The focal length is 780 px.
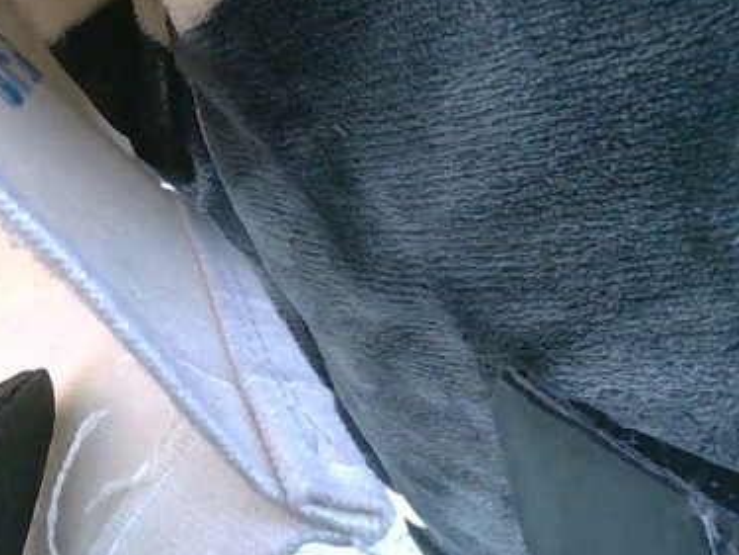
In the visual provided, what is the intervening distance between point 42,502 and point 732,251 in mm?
127

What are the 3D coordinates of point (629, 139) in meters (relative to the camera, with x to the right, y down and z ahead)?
(0.038, -0.020, 0.119)

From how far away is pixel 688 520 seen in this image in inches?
3.07

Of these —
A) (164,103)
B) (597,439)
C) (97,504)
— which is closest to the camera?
(597,439)

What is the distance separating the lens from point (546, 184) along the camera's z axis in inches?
5.07

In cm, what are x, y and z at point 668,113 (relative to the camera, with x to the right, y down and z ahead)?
(4.2, -2.3, 11.5)

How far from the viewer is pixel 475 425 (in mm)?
187

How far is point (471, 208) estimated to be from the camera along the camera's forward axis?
138mm

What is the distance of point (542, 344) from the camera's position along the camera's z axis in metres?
0.153

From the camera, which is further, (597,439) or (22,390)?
(22,390)

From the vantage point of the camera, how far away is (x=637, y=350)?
5.69 inches

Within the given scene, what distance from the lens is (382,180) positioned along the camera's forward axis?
144mm

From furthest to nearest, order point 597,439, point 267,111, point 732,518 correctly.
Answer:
point 267,111 > point 597,439 > point 732,518

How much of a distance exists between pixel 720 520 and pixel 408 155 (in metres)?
0.080

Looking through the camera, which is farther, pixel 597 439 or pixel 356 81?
pixel 356 81

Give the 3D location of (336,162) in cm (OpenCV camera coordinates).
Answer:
(-0.6, -2.2, 14.7)

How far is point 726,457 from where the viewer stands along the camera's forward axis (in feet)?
0.503

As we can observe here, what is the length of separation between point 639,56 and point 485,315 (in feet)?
0.194

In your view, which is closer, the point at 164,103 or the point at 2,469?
the point at 2,469

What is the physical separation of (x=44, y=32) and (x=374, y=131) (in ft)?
0.386

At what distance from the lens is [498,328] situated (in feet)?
0.509

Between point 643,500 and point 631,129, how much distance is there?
0.056 meters

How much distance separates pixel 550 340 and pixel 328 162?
54mm
